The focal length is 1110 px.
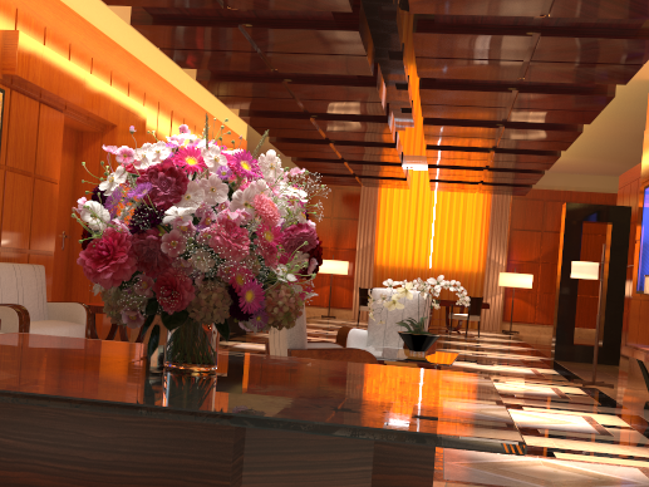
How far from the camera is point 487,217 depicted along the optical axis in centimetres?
2957

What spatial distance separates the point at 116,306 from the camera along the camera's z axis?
9.02 feet

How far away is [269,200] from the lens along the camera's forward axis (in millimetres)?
2747

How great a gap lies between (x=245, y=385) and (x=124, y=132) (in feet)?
39.2

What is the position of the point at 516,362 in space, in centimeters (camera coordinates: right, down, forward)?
(281, 176, 1674)

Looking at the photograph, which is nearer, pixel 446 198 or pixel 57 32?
pixel 57 32

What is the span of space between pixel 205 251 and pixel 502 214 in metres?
27.2

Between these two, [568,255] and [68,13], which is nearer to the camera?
[68,13]

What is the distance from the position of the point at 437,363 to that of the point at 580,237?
10.8 meters

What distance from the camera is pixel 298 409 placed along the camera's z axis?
2213 mm

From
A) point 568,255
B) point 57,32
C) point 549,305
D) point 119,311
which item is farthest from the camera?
point 549,305

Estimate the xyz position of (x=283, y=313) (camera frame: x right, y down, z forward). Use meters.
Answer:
(-0.10, 0.17, 2.78)

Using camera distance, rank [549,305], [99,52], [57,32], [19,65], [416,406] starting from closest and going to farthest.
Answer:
[416,406] < [19,65] < [57,32] < [99,52] < [549,305]

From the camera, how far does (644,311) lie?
1515cm

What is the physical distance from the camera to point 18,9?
10.8 metres

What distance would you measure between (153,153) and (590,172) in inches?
1065

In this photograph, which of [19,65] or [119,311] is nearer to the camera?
[119,311]

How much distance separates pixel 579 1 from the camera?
887 cm

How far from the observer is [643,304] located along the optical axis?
15.3 meters

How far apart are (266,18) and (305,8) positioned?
943 mm

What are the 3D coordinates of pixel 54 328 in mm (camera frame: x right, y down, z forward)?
(-2521, 791, 10203)

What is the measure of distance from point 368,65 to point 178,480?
9974 mm

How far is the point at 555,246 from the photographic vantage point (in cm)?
2941
